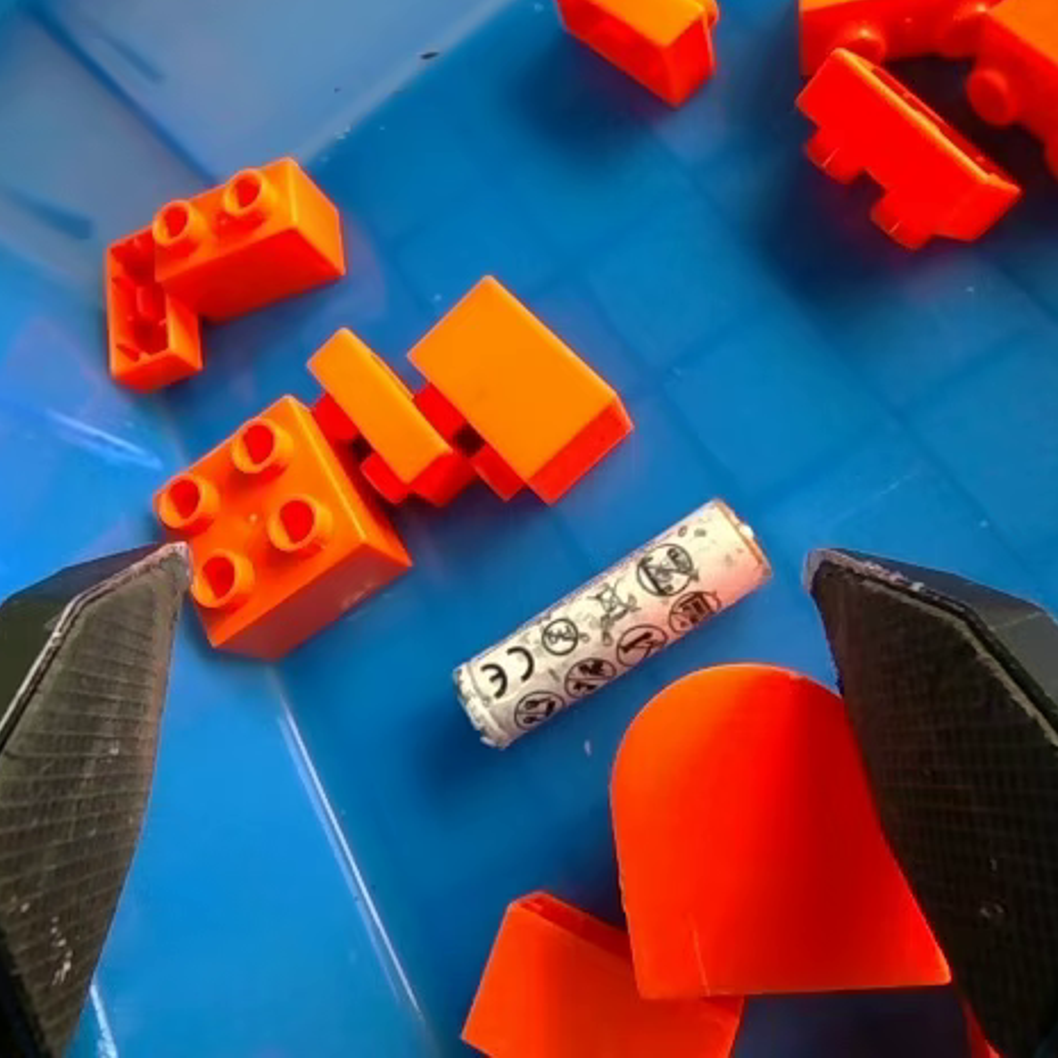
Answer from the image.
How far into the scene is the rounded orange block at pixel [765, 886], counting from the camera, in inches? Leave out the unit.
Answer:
4
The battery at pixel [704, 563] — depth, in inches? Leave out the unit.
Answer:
5
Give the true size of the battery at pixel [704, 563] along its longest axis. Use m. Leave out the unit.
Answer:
0.05
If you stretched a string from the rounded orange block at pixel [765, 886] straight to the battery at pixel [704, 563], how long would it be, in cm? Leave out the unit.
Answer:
5
